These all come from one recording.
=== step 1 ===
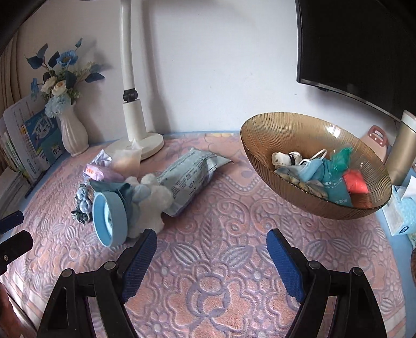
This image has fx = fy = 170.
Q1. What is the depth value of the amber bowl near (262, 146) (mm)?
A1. 288 mm

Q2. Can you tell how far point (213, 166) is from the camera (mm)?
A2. 249 mm

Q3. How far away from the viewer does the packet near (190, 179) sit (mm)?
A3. 230 mm

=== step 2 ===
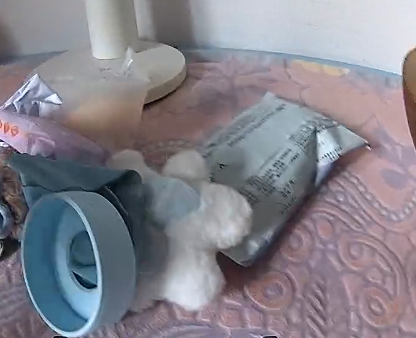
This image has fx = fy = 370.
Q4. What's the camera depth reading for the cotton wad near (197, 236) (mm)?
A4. 167 mm

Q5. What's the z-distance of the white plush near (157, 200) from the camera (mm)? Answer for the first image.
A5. 185 mm

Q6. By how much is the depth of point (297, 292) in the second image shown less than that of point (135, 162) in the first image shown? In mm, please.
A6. 81 mm

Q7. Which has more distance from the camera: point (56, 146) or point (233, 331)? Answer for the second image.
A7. point (56, 146)

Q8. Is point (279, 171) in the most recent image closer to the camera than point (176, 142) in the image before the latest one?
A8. yes

